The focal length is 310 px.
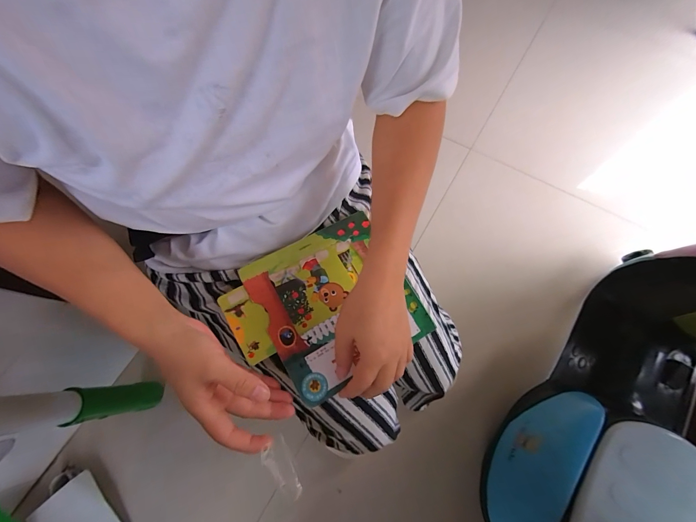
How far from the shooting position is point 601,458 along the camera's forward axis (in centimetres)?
50.1

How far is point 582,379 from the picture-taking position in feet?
2.218

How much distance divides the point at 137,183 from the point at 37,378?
0.600 metres

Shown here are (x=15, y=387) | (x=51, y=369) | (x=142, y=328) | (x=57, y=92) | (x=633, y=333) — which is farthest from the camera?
(x=633, y=333)

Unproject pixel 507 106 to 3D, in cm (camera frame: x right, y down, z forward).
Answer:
(81.1, -78.7, 156.3)

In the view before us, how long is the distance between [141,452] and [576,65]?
7.232 feet

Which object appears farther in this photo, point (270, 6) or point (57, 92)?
point (270, 6)

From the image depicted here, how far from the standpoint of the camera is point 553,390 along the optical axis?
684 millimetres

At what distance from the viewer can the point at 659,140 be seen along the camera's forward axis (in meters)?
1.266

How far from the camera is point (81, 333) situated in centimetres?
68.0

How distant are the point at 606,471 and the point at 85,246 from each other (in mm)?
776

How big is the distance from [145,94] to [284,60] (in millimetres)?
89

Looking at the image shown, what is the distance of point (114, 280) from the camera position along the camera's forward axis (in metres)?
0.290

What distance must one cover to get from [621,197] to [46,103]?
176.4cm

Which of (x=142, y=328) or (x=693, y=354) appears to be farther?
(x=693, y=354)

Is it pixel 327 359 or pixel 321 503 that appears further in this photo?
pixel 321 503

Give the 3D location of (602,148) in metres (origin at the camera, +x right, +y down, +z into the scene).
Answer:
(1.207, -0.534, 1.454)

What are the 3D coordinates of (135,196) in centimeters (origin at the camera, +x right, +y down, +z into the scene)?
(-16.7, -5.0, 24.1)

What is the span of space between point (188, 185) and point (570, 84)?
1838 millimetres

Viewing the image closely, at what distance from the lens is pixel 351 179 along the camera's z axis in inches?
17.50

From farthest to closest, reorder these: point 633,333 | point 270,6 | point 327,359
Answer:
1. point 633,333
2. point 327,359
3. point 270,6

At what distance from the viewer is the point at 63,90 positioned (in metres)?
0.159

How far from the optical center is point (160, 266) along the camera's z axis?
0.404 meters
